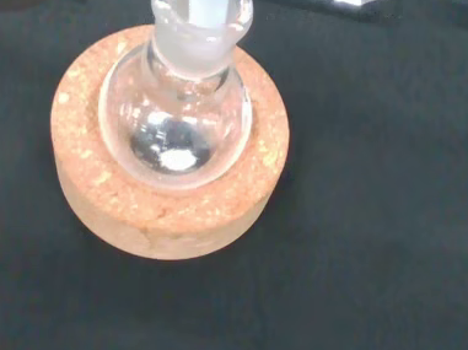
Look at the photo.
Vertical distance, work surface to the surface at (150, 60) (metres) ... 0.066
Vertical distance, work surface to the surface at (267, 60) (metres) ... 0.000
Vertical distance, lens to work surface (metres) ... 0.250
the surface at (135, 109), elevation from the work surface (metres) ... 0.041
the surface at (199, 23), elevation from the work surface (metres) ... 0.088
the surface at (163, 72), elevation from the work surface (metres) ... 0.066
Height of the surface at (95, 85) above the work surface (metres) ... 0.030
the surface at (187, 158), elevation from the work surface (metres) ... 0.031
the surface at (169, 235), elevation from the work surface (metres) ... 0.024
